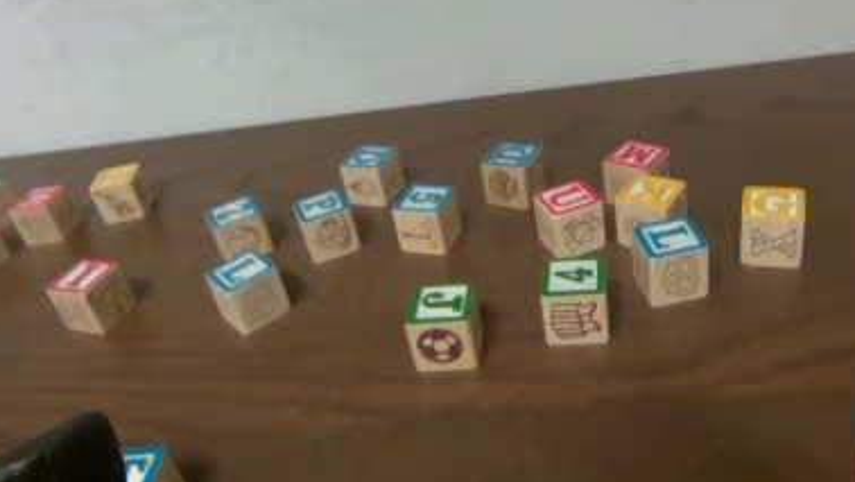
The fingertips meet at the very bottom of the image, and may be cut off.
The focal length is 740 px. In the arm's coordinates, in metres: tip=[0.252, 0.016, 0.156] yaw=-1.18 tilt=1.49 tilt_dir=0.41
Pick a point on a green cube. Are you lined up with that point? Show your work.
Green cube: at (439, 324)
Where the gripper would land if it went straight down: below the image
Offset right in the image ≈ -0.044 m
Offset up in the image ≈ 0.201 m
Image right, in the arm's axes = (cos(yaw), sin(yaw)) = (cos(-1.18), sin(-1.18)) = (0.381, -0.925)
Image up, in the arm's axes = (-sin(yaw), cos(yaw)) = (0.925, 0.381)
Move = offset right × image right + offset up × image up = -0.044 × (0.381, -0.925) + 0.201 × (0.925, 0.381) = (0.169, 0.117) m
Target = tip + move = (0.252, 0.016) + (0.169, 0.117) = (0.421, 0.133) m
Distance to move = √(0.169² + 0.117²) = 0.206 m
Lined up (within 0.02 m)? 0.206 ≥ 0.02, so no
